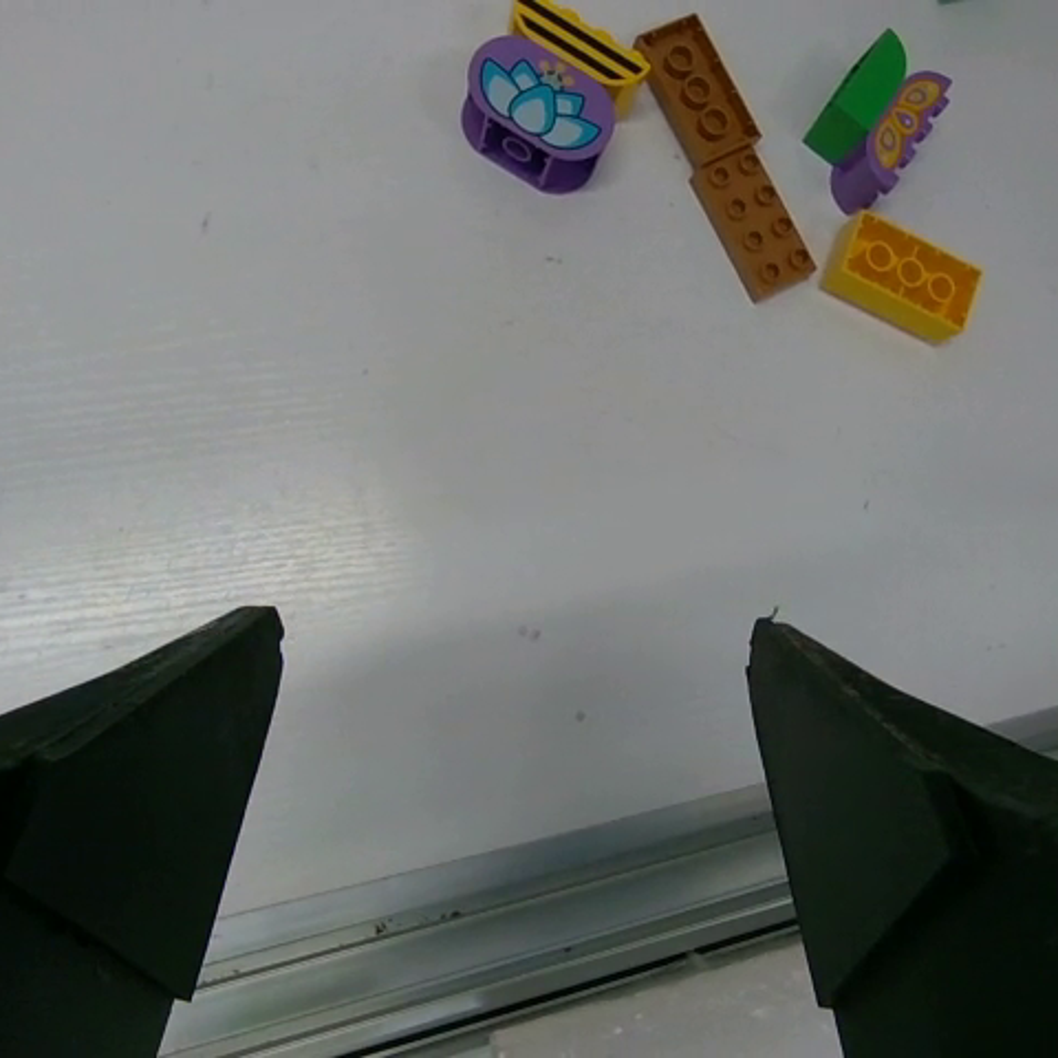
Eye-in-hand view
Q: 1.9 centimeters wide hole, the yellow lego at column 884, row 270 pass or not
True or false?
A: False
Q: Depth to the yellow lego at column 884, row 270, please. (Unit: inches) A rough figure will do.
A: 15
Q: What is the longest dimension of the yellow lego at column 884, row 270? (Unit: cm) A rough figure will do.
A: 7
